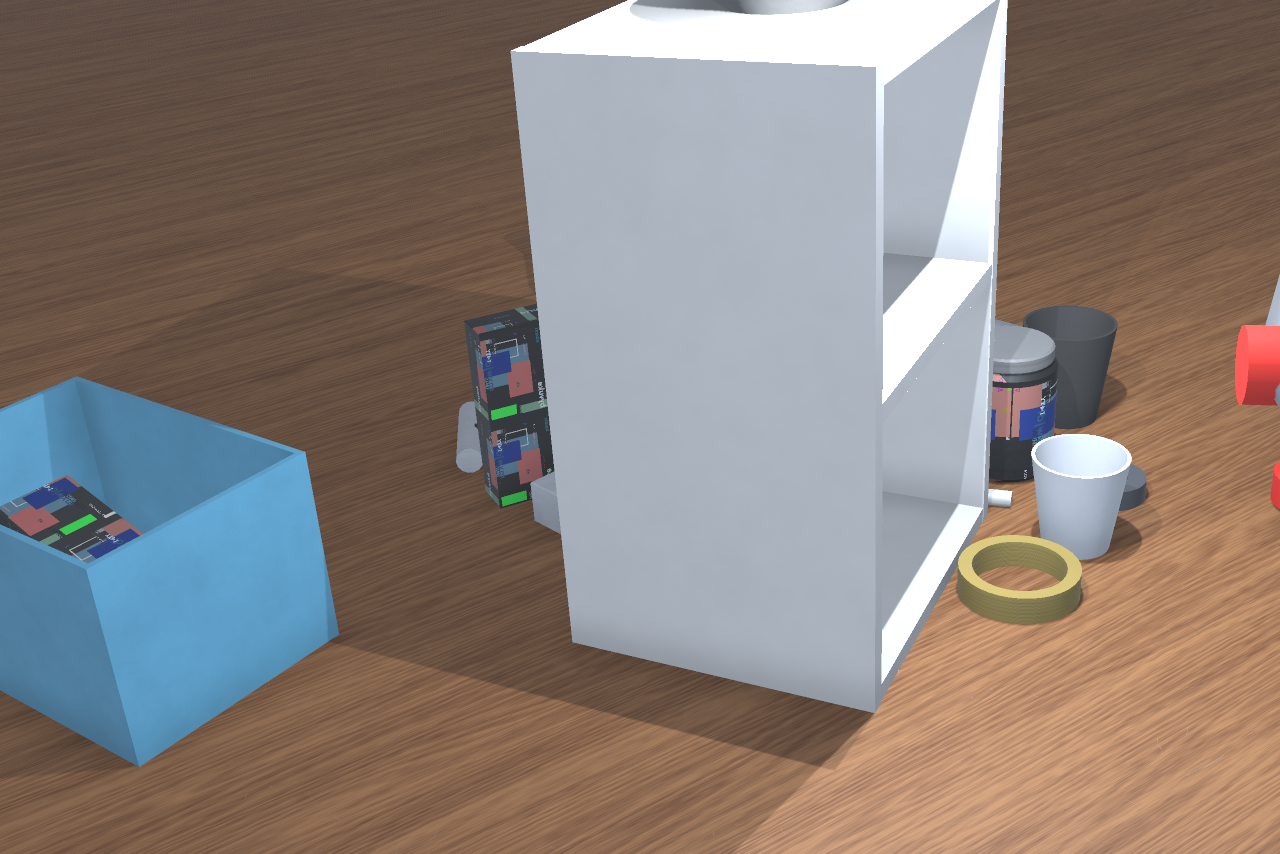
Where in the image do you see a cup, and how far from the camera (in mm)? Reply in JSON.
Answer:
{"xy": [1078, 499], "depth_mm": 1240}

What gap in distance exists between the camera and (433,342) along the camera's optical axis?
70.92 inches

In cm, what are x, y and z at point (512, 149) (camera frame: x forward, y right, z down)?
(253.9, -21.4, -46.7)

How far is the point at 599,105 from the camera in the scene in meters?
0.99

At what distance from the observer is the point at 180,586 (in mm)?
1103

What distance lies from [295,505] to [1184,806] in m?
0.68

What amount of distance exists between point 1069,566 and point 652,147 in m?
0.51

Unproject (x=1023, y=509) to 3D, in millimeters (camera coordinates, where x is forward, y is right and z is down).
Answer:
(1356, 344, 74)

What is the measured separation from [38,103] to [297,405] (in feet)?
5.85

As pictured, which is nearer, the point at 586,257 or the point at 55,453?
the point at 586,257

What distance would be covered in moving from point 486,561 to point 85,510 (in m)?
0.34

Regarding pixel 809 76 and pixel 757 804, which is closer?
pixel 809 76

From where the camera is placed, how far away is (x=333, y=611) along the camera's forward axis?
1238 millimetres

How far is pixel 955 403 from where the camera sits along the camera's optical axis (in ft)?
4.27

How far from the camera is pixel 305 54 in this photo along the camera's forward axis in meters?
3.35

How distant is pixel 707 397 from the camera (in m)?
1.05

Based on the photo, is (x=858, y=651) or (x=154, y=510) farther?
(x=154, y=510)

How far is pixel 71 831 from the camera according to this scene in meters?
1.05
